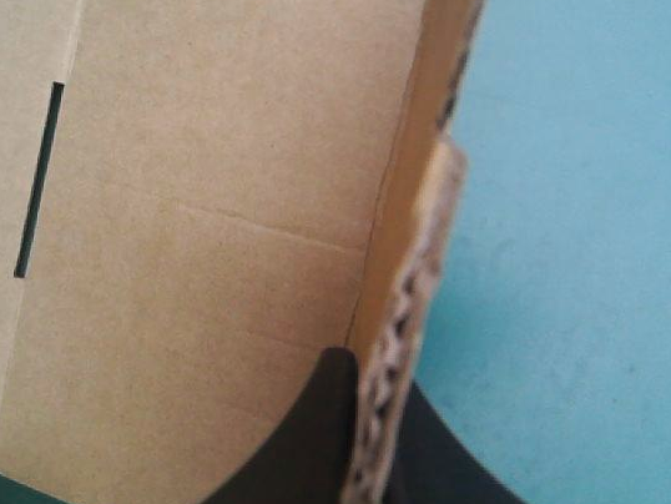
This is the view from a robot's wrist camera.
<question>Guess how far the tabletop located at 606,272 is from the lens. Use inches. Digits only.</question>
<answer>7.4</answer>
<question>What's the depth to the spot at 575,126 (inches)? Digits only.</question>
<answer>7.4</answer>
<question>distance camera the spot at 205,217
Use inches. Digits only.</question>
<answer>7.5</answer>
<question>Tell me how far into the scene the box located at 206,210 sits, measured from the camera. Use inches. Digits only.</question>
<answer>7.5</answer>
